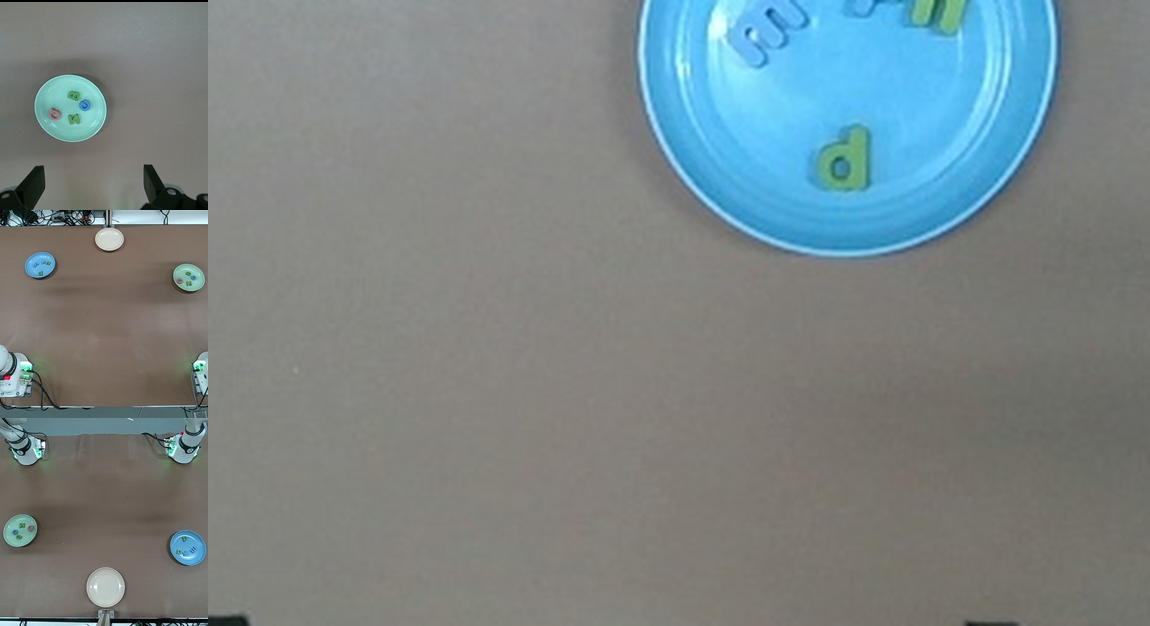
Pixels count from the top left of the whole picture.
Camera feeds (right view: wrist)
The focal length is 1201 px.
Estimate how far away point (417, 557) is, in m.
0.643
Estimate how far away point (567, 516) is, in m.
0.635
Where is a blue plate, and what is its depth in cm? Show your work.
Pixel: (975, 153)
Opposite edges: (639, 49), (1059, 49)
Size in the image = 1059 - 639 = 420 px
Physical size ≈ 20.0 cm
Distance = focal length * physical size / size in the image = 1201 * 20.0 / 420 = 57.2 cm
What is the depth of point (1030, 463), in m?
0.618
